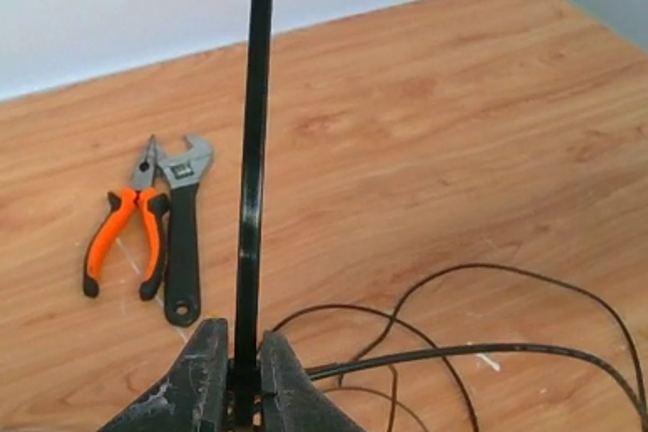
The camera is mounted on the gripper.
how far do I still have to push forward to be even with the black-handled wrench at (185, 169)
In centimetres, please.
31.1
How far do I shift left or right to line up with the black-handled wrench at (185, 169) in centimetres? Positive means right.
-5.4
